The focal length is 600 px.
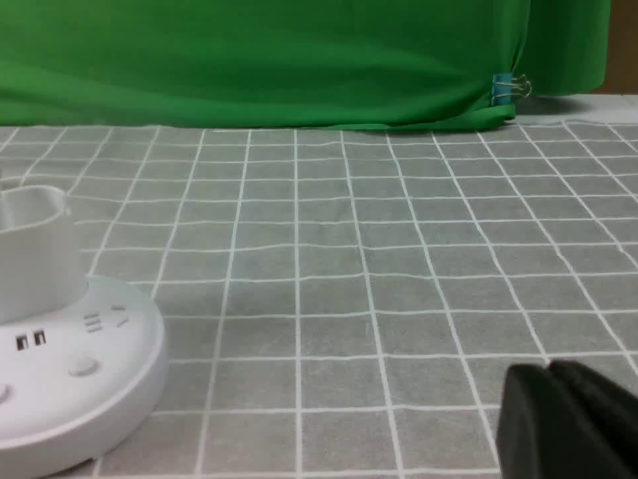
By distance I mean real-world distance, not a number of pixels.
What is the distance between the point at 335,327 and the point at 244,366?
2.51 inches

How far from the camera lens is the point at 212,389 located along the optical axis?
33.4 centimetres

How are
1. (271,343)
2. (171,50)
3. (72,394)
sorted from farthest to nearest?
(171,50)
(271,343)
(72,394)

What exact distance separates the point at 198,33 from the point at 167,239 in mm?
250

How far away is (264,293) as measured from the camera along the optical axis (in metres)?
0.41

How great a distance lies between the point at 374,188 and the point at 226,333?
226 mm

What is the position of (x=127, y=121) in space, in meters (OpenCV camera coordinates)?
(-0.208, -0.129, 0.664)

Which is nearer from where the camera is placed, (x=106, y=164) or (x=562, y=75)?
(x=106, y=164)

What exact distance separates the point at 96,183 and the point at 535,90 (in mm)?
473

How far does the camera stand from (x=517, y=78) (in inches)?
25.86

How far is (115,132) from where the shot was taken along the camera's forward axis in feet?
2.15

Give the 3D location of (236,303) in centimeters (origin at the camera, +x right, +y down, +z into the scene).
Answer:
(-5.5, 4.3, 40.0)

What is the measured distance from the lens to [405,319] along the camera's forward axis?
15.18 inches

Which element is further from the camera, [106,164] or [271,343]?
[106,164]

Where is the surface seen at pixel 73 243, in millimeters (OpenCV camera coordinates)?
(-136, 2, 336)

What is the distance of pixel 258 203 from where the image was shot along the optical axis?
52.3 centimetres

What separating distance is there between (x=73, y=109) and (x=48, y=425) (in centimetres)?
46.6

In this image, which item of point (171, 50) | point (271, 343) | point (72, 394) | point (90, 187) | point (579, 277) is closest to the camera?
point (72, 394)

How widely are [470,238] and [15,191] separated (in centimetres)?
31.6

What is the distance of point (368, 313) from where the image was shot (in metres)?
0.39

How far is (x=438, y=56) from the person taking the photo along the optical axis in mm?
628

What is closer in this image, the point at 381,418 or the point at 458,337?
the point at 381,418

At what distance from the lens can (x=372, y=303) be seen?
0.40m
